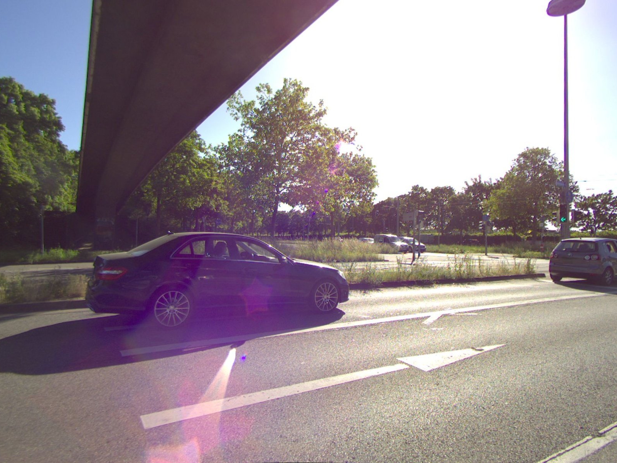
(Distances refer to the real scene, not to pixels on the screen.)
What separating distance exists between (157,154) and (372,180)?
19427 millimetres

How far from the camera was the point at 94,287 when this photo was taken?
5.27m

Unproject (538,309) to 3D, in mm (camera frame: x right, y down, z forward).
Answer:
(4559, 1482, 7612)

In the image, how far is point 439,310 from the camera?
7398 mm

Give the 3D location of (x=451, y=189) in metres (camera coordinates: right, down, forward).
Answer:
(29.81, -8.42, 79.92)

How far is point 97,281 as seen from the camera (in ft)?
17.4

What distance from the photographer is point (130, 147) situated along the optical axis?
18.0m

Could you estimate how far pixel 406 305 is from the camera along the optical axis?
7.64 metres

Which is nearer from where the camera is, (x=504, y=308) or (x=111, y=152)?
(x=504, y=308)

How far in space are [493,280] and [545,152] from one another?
47.4 metres

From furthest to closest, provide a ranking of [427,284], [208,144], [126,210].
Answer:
[126,210], [208,144], [427,284]

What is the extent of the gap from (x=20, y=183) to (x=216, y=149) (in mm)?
12492

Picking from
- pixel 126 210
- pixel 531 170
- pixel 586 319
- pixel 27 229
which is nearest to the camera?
pixel 586 319

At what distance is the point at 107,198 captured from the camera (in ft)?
97.1

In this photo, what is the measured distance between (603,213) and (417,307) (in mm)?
69187

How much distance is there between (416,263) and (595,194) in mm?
66426

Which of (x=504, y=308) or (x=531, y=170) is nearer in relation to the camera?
(x=504, y=308)

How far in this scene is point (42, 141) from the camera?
134ft

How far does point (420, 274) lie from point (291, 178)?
14.4m

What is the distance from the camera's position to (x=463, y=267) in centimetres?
1357

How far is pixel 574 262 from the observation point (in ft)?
42.5

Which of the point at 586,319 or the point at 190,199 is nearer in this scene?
the point at 586,319

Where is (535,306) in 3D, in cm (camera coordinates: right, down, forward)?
(467, 148, 793)
